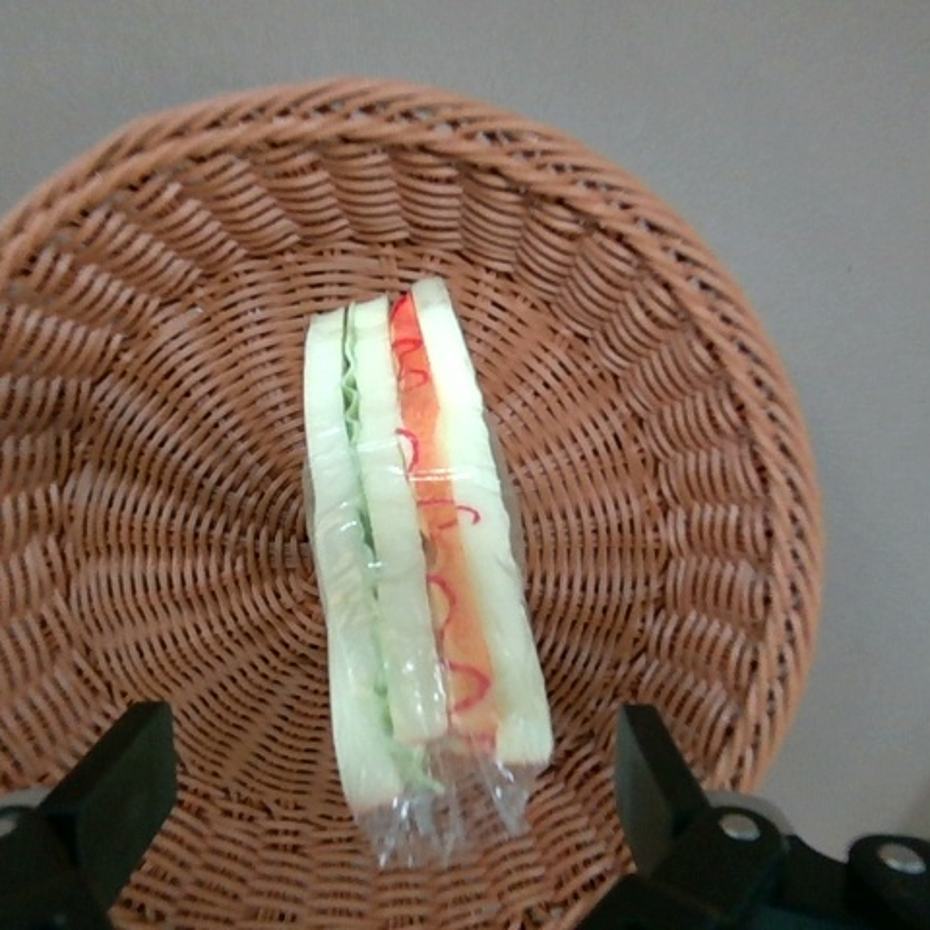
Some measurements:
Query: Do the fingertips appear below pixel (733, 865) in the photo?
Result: No.
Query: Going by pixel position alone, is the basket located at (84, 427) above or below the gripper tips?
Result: The basket located at (84, 427) appears above the gripper tips in the image.
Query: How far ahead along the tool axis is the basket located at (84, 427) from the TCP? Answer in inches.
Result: About 4.6in along the axis.
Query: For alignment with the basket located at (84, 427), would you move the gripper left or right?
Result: Confirmed: left.
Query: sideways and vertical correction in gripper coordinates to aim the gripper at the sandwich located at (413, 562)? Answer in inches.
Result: The gripper should go 0.1in to the right and 1.2in up.
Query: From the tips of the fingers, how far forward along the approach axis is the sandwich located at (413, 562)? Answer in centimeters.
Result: 1.5cm from the fingertips.
